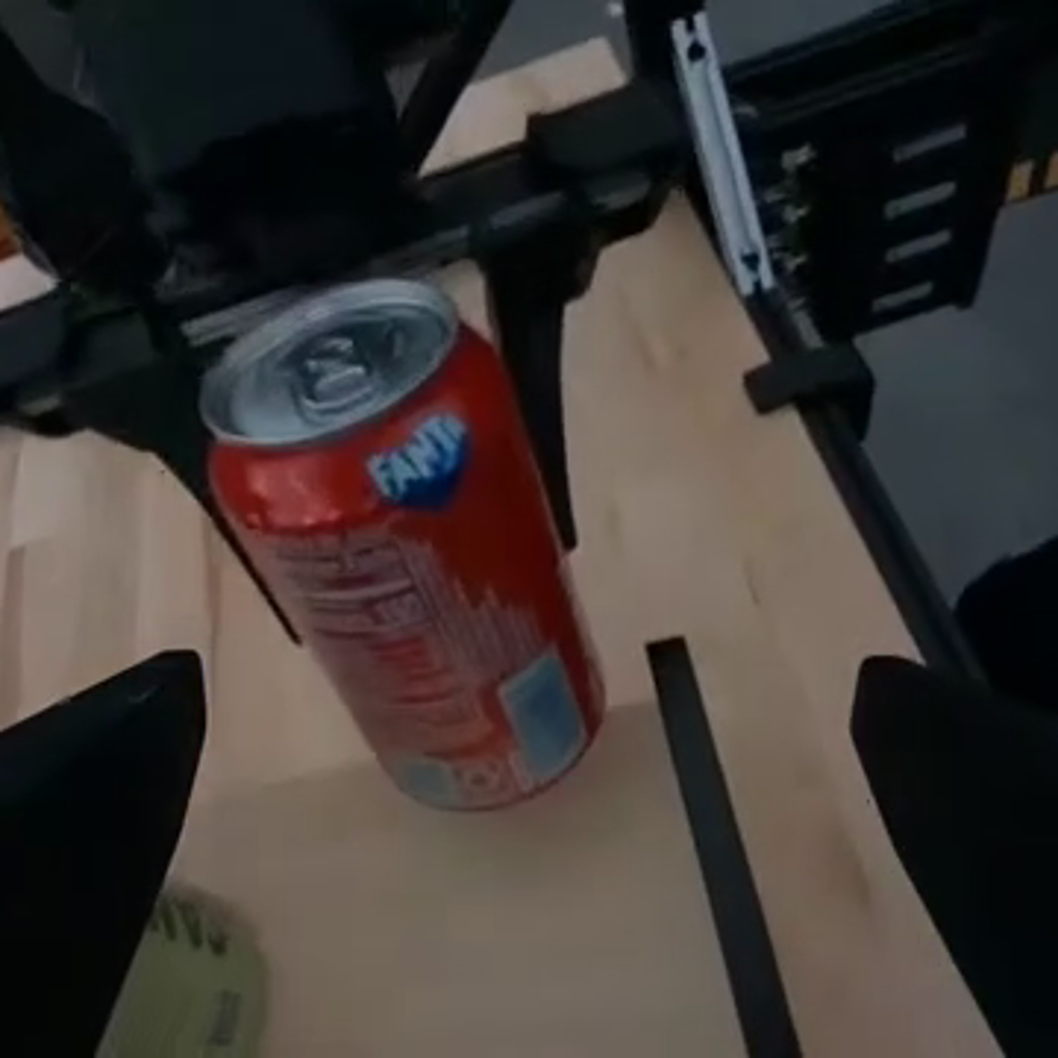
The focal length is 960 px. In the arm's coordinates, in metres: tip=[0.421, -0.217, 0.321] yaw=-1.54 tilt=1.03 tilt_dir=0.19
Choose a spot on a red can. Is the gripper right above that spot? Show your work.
Red can: pixel (386, 530)
Where the gripper would land: (669, 1016)
Error right in the picture ≈ -0.034 m
Error up in the picture ≈ 0.061 m
Picture right, in the arm's axes = (cos(yaw), sin(yaw)) = (cos(-1.54), sin(-1.54)) = (0.031, -1.000)
Picture up, in the arm's axes = (-sin(yaw), cos(yaw)) = (1.000, 0.031)
Move = error right × picture right + error up × picture up = -0.034 × (0.031, -1.000) + 0.061 × (1.000, 0.031) = (0.060, 0.036) m
New position = tip + move = (0.421, -0.217) + (0.060, 0.036) = (0.481, -0.181) m
Length of the move = √(0.060² + 0.036²) = 0.070 m
Lined up (within 0.02 m)? 0.070 ≥ 0.02, so no
